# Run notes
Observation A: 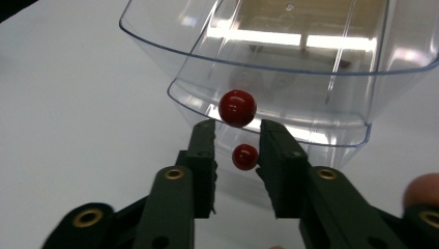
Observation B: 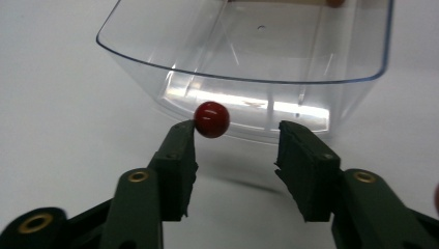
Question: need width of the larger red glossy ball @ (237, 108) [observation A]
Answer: Width-wise, the larger red glossy ball @ (237, 108) comes in at 1.8 centimeters.

